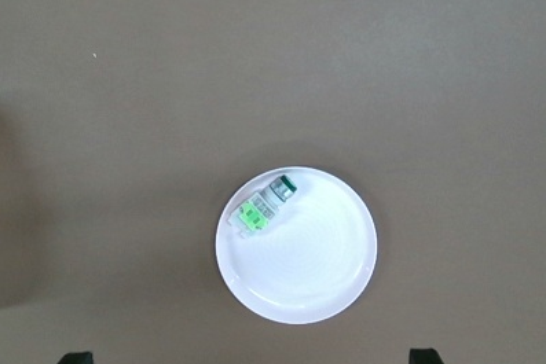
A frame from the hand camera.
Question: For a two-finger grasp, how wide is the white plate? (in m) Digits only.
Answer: 0.184

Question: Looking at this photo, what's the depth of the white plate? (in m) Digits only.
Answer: 0.626

